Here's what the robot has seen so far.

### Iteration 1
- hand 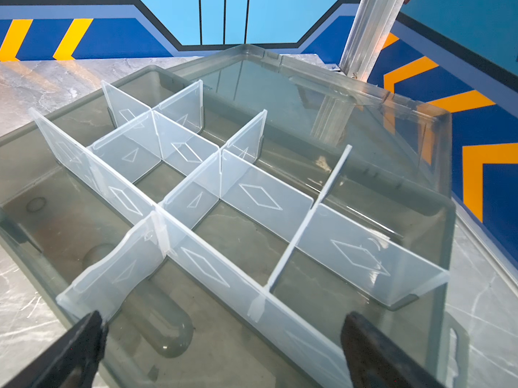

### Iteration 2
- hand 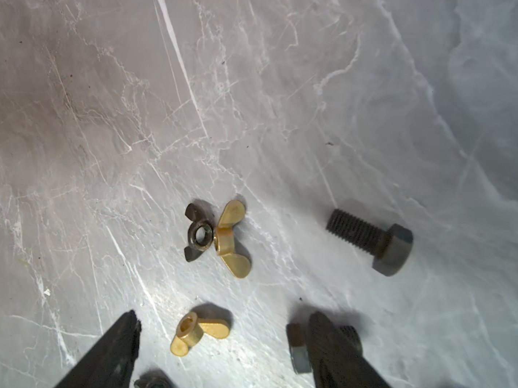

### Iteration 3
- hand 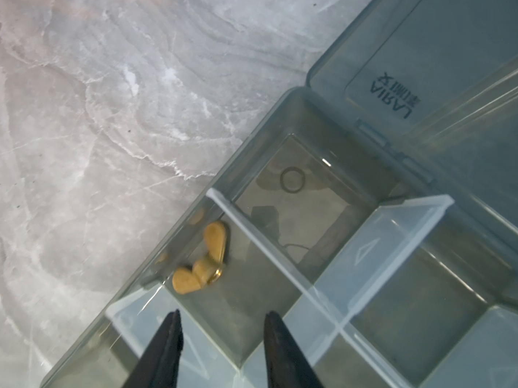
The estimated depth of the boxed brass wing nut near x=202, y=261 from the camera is 14.4 cm.
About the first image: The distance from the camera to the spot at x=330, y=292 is 18.0 cm.
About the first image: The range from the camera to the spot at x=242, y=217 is 20.6 cm.
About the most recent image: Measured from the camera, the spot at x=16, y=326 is 15.8 cm away.
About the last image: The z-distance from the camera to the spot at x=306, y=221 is 16.0 cm.
